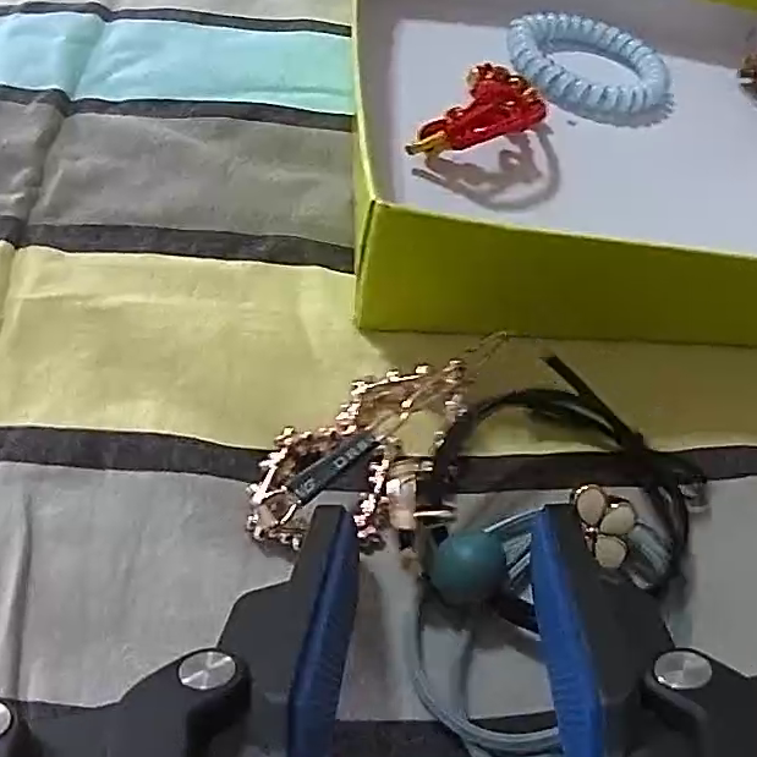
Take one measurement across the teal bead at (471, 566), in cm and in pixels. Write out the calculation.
Actual size: about 1.3 cm
Edges: (430, 573), (506, 562)
Apparent size = sqrt((506 - 430)^2 + (573 - 562)^2) = 77 px
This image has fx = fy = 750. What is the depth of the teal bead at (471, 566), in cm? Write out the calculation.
Distance from the camera = focal length * actual size / apparent size = 750 * 1.3 / 77 = 12.7 cm
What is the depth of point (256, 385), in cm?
14.4
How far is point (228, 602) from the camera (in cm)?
11.8
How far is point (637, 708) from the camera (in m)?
0.073
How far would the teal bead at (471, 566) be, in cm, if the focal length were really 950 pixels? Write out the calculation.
Distance from the camera = focal length * actual size / apparent size = 950 * 1.3 / 77 = 16.0 cm
